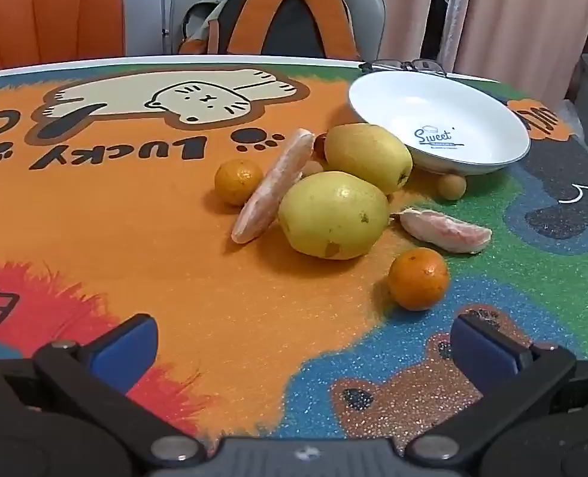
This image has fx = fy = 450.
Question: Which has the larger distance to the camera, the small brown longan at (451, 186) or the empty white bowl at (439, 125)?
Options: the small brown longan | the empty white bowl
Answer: the empty white bowl

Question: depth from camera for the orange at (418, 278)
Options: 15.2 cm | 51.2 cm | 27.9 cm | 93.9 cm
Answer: 27.9 cm

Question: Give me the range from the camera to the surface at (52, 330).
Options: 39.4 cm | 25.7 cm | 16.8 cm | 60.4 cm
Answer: 25.7 cm

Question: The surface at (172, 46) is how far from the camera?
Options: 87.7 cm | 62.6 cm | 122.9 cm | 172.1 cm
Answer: 87.7 cm

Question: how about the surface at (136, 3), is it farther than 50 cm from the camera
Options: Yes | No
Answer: Yes

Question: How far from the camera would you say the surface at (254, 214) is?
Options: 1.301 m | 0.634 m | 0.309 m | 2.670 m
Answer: 0.309 m

